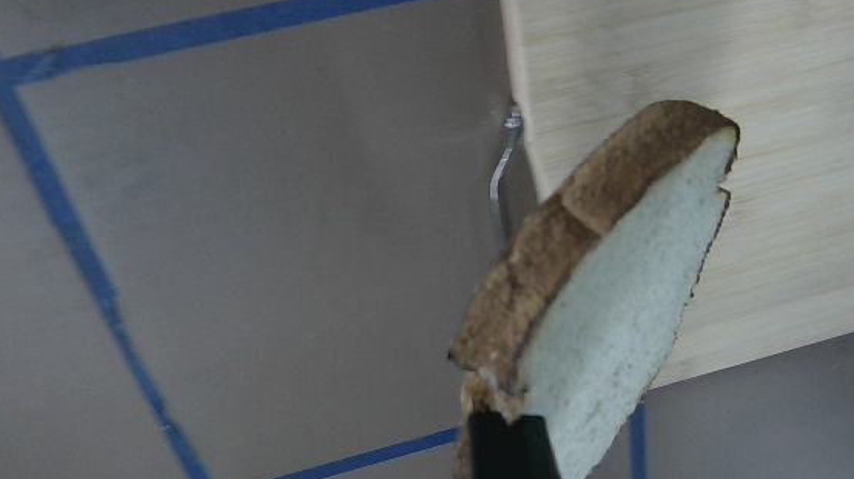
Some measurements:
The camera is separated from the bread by 16.3 cm.
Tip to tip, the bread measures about 9.0 cm.
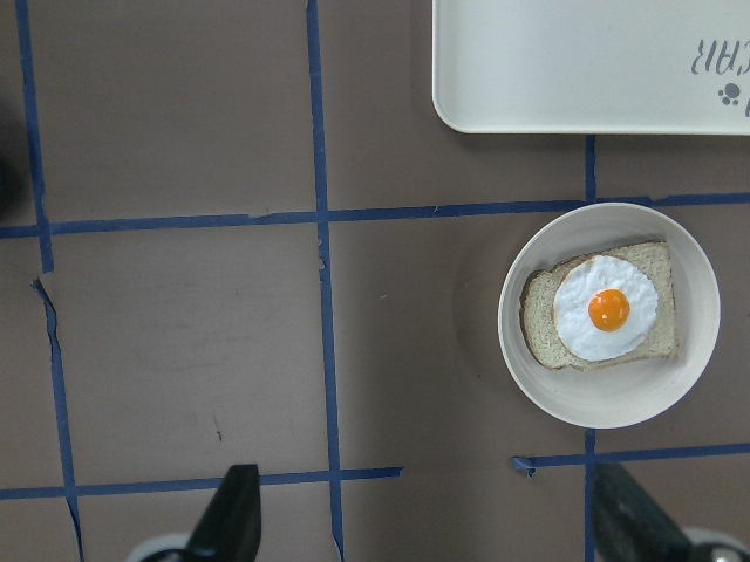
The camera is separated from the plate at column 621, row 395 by 49.8 cm.
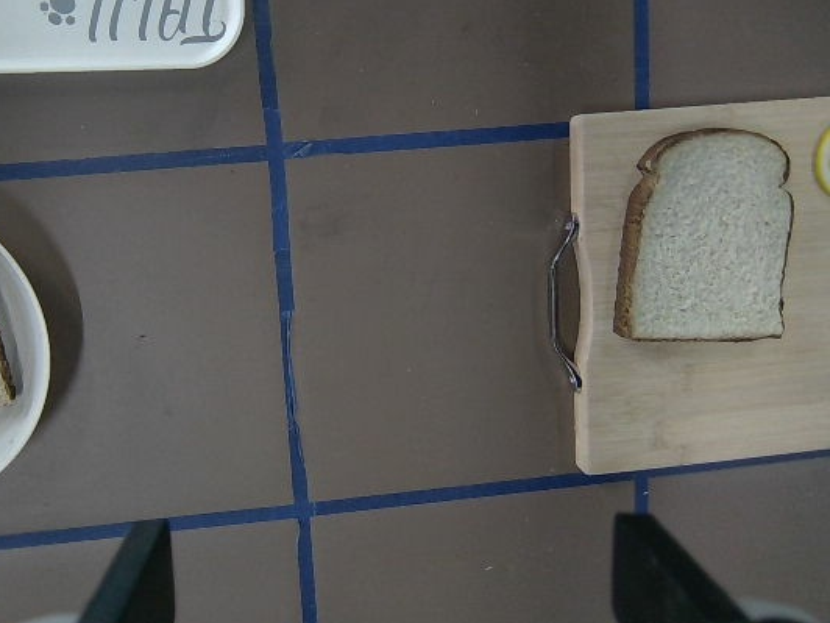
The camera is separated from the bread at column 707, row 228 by 45.4 cm.
